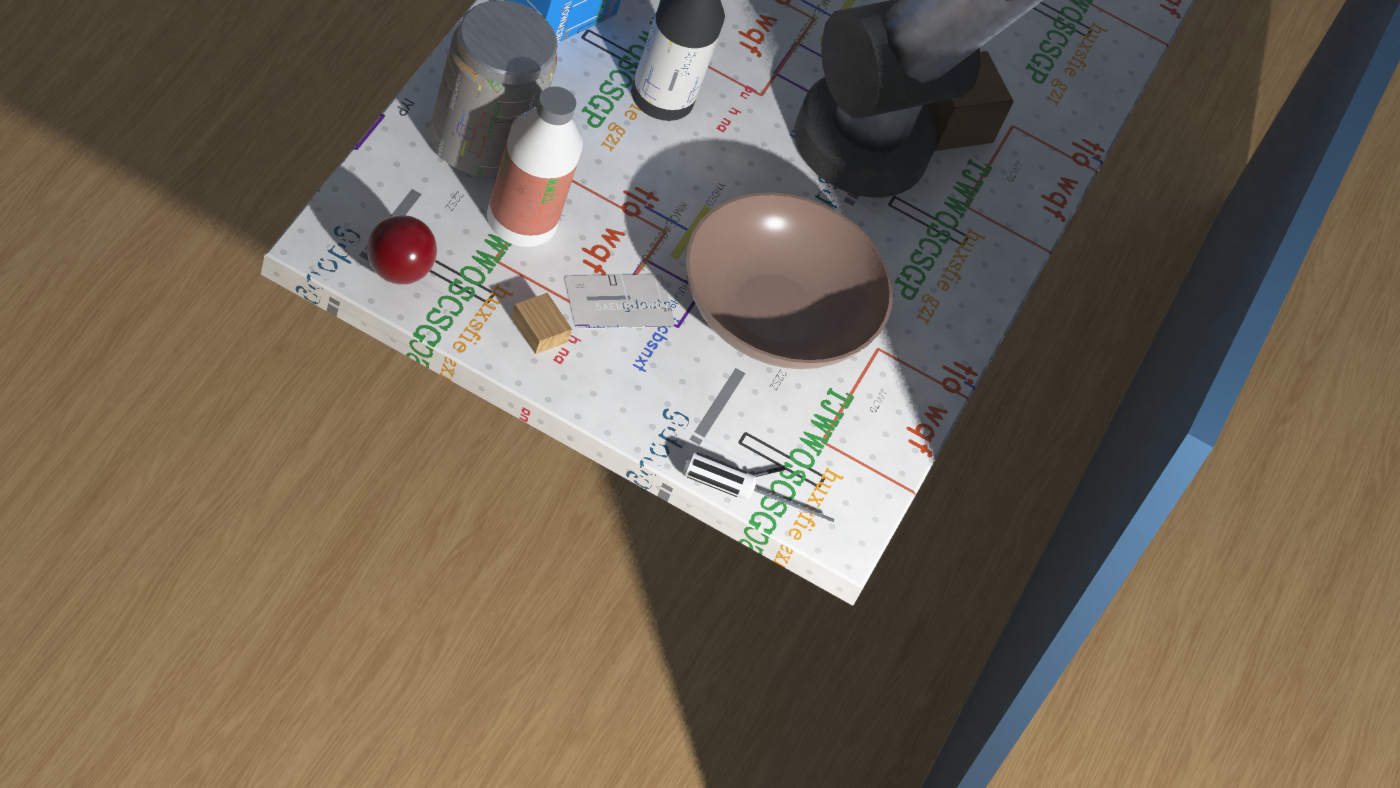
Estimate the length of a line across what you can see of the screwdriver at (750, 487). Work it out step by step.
Actual size ≈ 12.7 cm
Edge pixels: (686, 462), (833, 520)
Size in the image = √((833 − 686)² + (520 − 462)²) = 158 px
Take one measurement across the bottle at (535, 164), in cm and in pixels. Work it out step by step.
Actual size ≈ 5.8 cm
Edge pixels: (503, 155), (572, 176)
Size in the image = √((572 − 503)² + (176 − 155)²) = 72 px
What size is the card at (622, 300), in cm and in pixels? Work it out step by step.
Actual size ≈ 8.5 cm
Edge pixels: (570, 302), (668, 300)
Size in the image = √((668 − 570)² + (302 − 300)²) = 98 px
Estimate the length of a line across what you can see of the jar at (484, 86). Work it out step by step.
Actual size ≈ 8.2 cm
Edge pixels: (442, 75), (538, 100)
Size in the image = √((538 − 442)² + (100 − 75)²) = 99 px
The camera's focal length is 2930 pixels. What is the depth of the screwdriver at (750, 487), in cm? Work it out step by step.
Distance = focal length × actual size / size in the image = 2930 × 12.7 / 158 = 235.5 cm
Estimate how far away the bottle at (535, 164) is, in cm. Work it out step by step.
Distance = focal length × actual size / size in the image = 2930 × 5.8 / 72 = 236.0 cm
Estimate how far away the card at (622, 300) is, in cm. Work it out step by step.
Distance = focal length × actual size / size in the image = 2930 × 8.5 / 98 = 254.1 cm
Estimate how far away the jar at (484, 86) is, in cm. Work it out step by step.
Distance = focal length × actual size / size in the image = 2930 × 8.2 / 99 = 242.7 cm
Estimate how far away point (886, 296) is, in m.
2.453
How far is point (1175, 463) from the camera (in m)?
2.055
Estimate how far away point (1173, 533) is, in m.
3.355
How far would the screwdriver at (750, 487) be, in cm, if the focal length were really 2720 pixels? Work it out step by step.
Distance = focal length × actual size / size in the image = 2720 × 12.7 / 158 = 218.6 cm
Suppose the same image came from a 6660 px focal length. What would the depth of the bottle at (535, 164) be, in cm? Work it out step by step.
Distance = focal length × actual size / size in the image = 6660 × 5.8 / 72 = 536.5 cm
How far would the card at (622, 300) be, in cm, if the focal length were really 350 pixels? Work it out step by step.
Distance = focal length × actual size / size in the image = 350 × 8.5 / 98 = 30.4 cm
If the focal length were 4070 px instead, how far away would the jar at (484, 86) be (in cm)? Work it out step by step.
Distance = focal length × actual size / size in the image = 4070 × 8.2 / 99 = 337.1 cm
